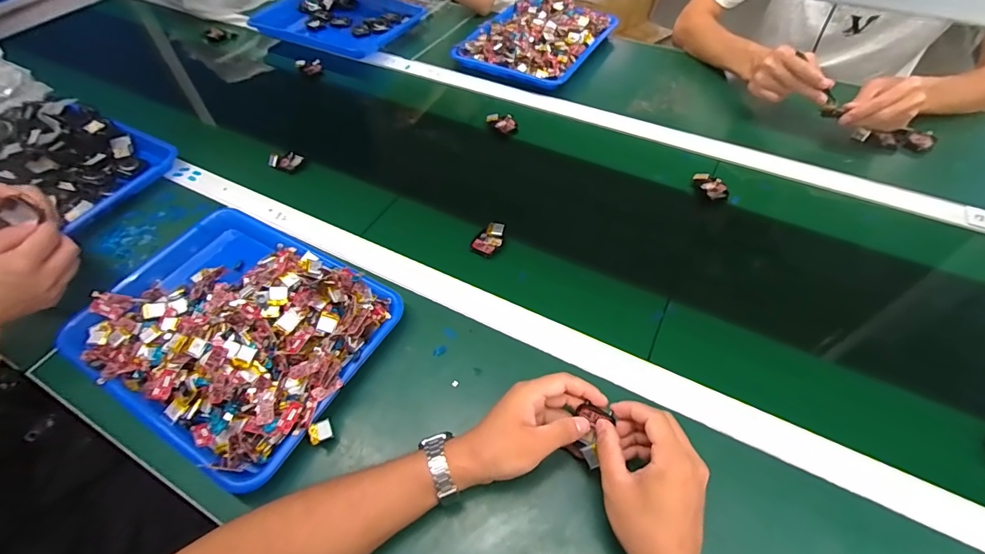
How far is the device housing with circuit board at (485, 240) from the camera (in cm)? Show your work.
Opposite edges: (475, 252), (504, 224)
Real span: about 5.6 cm
Span in the image = sqrt((504 - 475)^2 + (252 - 224)^2) = 40 px
Focal length: about 430 px
Distance = focal length * real span / span in the image = 430 * 5.6 / 40 = 60.2 cm
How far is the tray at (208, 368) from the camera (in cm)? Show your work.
Opposite edges: (301, 243), (149, 430)
Real span: about 28.1 cm
Span in the image = sqrt((301 - 149)^2 + (430 - 243)^2) = 241 px
Distance = focal length * real span / span in the image = 430 * 28.1 / 241 = 50.1 cm
